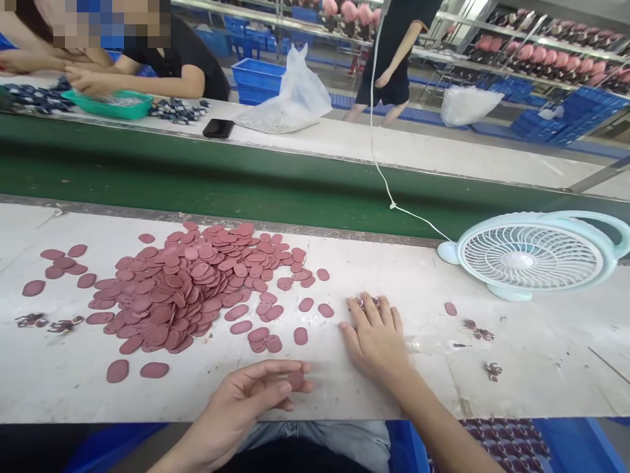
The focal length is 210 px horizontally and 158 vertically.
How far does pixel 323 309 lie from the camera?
38.3 cm

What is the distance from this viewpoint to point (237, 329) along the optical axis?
0.35 m

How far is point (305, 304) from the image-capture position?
1.271ft

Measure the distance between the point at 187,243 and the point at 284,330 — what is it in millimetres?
303

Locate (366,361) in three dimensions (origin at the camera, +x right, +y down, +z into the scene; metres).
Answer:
(0.080, 0.255, 0.303)

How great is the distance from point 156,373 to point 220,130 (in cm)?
122.3

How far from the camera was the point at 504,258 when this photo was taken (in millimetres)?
380

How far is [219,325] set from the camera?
0.35 metres

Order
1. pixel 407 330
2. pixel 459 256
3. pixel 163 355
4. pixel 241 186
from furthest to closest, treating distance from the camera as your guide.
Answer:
pixel 241 186
pixel 459 256
pixel 407 330
pixel 163 355

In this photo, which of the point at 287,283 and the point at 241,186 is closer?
the point at 287,283

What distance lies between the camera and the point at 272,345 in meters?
0.34

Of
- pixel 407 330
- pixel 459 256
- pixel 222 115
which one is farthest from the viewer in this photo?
pixel 222 115

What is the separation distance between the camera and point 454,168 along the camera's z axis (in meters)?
0.80

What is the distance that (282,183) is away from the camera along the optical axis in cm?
62.4

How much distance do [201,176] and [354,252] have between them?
0.51 metres

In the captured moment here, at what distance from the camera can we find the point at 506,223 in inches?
14.23

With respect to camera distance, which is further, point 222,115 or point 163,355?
point 222,115

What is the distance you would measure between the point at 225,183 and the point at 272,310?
464 millimetres

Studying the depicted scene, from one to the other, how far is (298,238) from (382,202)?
0.32 m

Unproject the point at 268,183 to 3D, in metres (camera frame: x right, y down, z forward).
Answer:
(-0.134, -0.203, 0.615)

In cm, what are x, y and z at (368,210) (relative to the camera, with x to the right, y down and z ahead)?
(15.6, -10.0, 59.1)

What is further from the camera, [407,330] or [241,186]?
[241,186]

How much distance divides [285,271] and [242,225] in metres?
0.18
